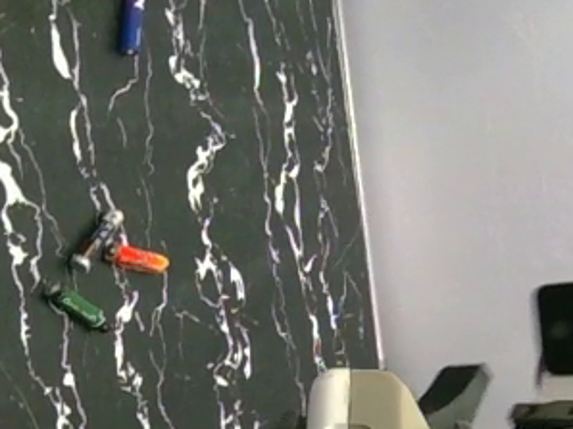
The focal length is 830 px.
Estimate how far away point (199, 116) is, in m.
0.54
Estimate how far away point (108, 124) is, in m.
0.46
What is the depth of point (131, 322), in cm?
47.1
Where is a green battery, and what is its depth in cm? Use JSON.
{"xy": [83, 312], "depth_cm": 42.4}
